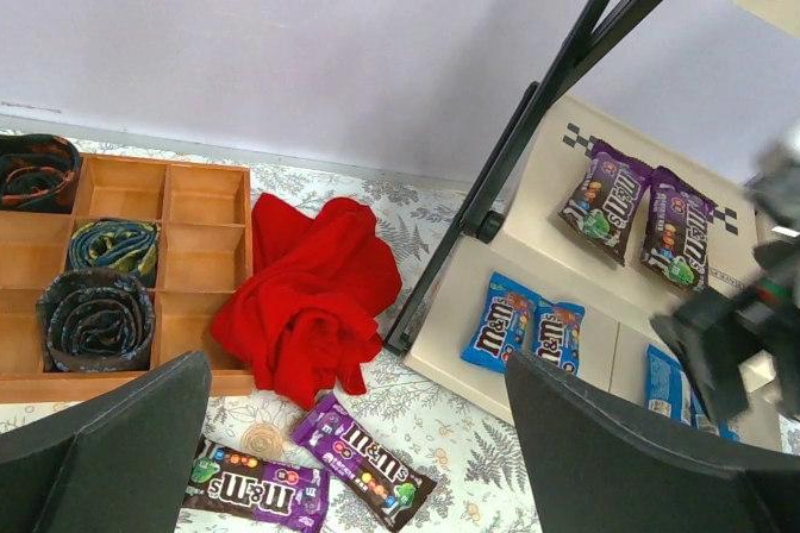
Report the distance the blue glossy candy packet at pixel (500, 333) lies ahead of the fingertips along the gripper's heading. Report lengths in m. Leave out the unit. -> 0.243
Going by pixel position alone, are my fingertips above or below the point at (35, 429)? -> above
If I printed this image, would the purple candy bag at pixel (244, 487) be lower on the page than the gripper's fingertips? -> yes
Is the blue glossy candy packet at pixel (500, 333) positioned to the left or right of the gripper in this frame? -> right
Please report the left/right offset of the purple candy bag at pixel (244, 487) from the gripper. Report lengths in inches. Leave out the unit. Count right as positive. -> -4.0
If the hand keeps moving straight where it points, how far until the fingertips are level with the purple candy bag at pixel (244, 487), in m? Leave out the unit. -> 0.069
